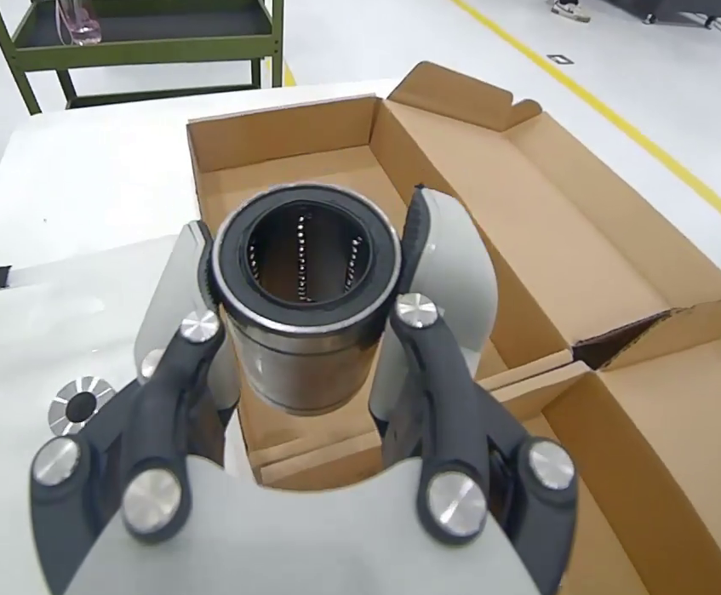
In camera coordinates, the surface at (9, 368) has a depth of 0.28 m.
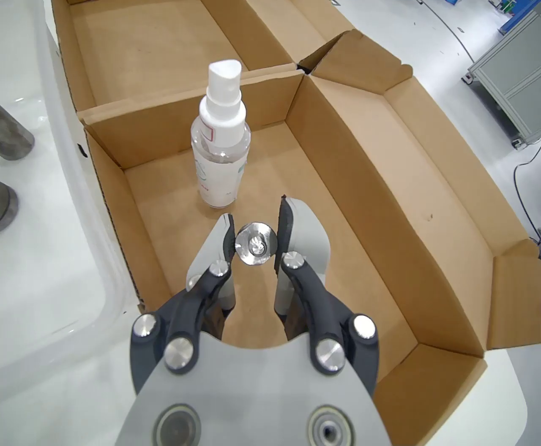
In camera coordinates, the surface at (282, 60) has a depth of 0.22 m.
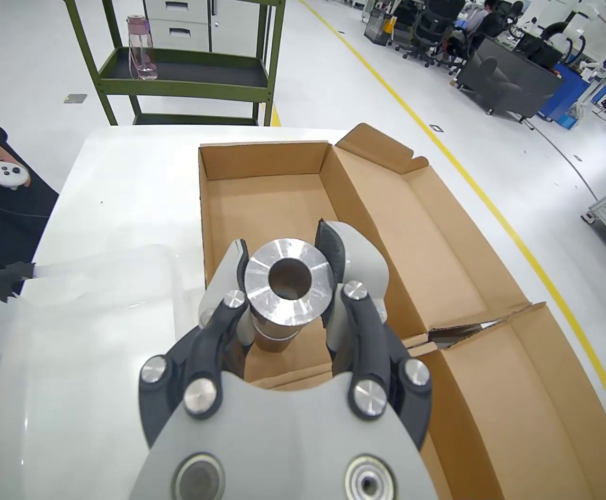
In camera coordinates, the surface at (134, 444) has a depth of 0.20 m.
